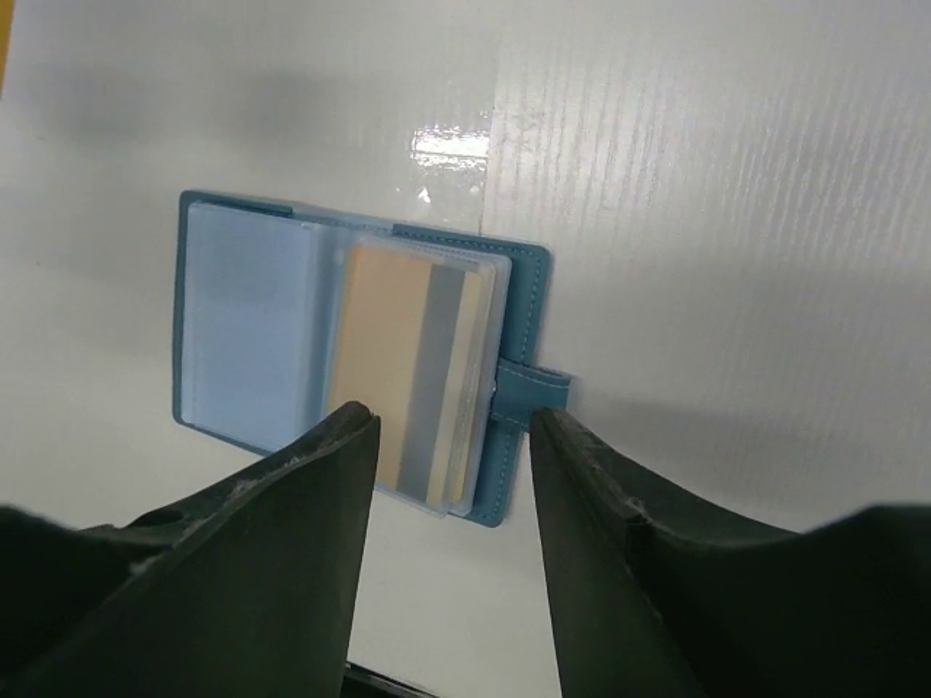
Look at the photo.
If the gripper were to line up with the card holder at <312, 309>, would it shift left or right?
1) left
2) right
1)
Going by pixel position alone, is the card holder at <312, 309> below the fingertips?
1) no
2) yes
1)
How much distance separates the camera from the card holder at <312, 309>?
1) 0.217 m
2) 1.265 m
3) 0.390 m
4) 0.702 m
1)
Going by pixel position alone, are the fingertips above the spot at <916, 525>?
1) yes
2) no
1)
